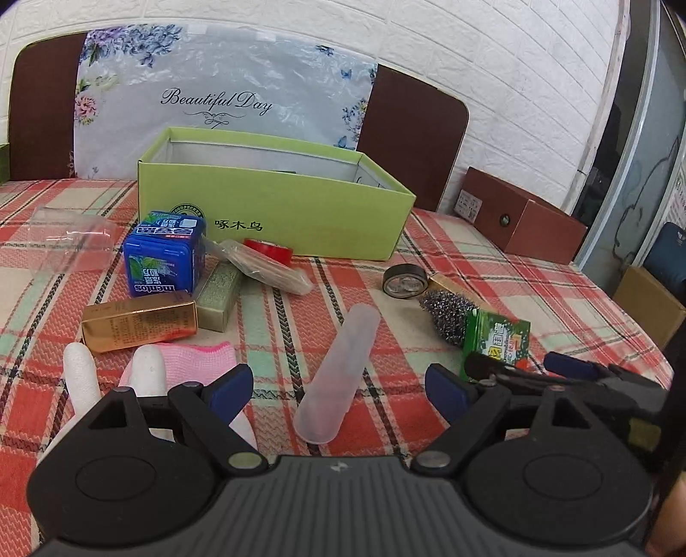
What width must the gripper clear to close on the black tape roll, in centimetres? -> approx. 4.4 cm
